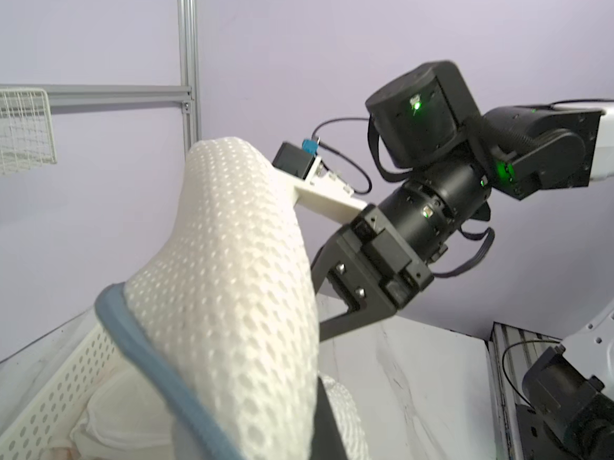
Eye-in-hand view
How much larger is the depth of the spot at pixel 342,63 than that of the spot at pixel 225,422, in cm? 61.6
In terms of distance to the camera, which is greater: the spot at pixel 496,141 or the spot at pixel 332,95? spot at pixel 332,95
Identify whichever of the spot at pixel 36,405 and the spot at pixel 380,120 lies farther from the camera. spot at pixel 36,405
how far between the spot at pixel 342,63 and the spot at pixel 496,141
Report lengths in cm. 47.8
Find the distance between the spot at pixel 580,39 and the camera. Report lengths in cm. 54.6
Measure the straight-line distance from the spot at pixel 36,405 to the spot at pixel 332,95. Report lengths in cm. 64.3
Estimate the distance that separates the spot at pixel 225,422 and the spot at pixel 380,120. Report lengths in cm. 25.1
